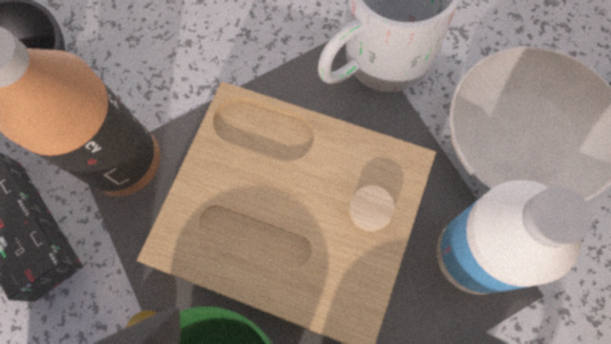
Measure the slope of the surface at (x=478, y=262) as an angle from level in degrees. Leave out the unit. 90
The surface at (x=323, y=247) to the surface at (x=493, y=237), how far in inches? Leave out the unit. 4.6
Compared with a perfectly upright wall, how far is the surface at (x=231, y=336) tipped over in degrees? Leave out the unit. 90
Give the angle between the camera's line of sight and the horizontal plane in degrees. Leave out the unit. 72
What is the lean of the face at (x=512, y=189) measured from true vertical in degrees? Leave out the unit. 33
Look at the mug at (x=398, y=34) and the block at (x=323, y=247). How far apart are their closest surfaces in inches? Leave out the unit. 1.2
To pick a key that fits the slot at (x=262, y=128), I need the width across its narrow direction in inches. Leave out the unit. 1.6
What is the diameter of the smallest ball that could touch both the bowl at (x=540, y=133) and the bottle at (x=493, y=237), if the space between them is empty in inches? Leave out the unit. 0.3
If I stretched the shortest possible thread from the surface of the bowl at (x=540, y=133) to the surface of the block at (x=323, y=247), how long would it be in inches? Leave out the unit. 0.8
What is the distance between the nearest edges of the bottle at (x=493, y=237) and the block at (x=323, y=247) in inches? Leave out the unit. 1.1
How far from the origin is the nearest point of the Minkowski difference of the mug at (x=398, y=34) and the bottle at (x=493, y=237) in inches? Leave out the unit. 4.8
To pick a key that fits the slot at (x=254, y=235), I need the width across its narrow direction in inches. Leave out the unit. 0.9
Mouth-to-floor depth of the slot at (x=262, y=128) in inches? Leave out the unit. 0.3
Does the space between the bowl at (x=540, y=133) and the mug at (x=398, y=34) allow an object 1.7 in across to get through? no
